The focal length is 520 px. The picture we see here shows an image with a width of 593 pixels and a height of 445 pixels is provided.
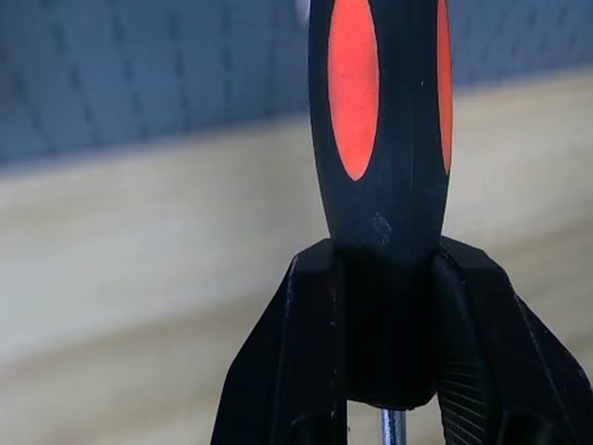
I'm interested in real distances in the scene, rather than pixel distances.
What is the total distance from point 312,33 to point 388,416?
0.238ft

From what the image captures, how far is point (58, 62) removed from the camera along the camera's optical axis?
0.262 meters

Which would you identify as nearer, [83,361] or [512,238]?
[83,361]

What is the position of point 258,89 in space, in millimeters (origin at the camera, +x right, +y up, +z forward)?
(-22, 80, 310)

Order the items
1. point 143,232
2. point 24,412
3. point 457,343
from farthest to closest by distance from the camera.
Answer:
point 143,232 > point 24,412 > point 457,343

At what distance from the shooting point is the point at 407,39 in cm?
7.9

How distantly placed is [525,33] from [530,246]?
5.65 inches

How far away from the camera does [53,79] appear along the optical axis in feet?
0.887

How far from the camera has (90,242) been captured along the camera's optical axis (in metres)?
0.275

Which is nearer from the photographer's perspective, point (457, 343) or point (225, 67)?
point (457, 343)

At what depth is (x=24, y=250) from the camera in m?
0.270

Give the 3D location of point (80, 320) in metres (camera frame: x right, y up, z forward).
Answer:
(-0.103, -0.047, 0.256)

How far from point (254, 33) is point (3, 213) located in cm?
16.2

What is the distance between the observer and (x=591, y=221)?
1.031ft

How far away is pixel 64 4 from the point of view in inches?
9.21

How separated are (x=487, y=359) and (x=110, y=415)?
0.703 feet

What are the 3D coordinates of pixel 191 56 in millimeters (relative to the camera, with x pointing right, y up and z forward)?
(-56, 90, 281)

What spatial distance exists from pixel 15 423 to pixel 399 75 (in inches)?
9.22

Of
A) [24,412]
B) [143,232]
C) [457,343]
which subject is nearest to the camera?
[457,343]

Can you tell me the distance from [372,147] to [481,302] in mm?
30

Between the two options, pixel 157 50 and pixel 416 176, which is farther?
pixel 157 50

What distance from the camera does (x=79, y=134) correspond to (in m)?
0.301

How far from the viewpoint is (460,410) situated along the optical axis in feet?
0.234
